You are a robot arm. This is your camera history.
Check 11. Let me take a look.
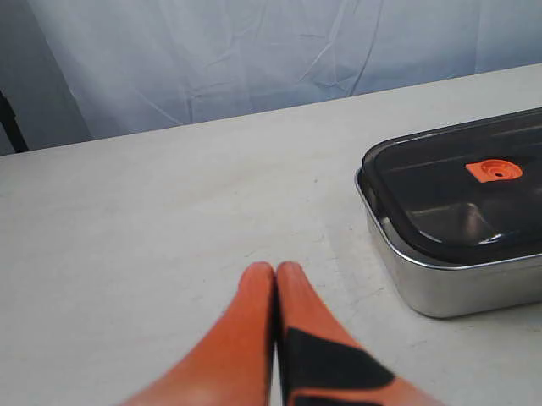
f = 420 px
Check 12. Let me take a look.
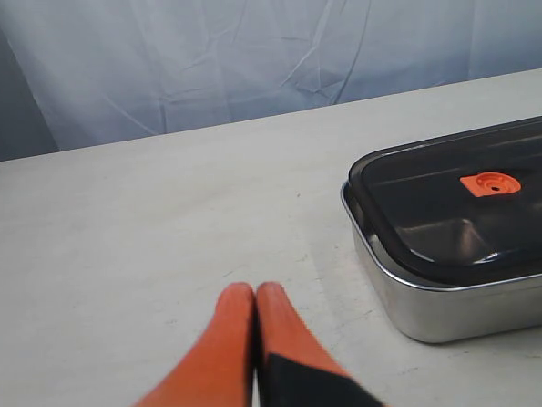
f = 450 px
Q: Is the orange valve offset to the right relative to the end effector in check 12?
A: Yep.
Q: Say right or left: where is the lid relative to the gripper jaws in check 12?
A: Right.
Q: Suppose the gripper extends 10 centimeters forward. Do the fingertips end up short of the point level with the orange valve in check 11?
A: Yep.
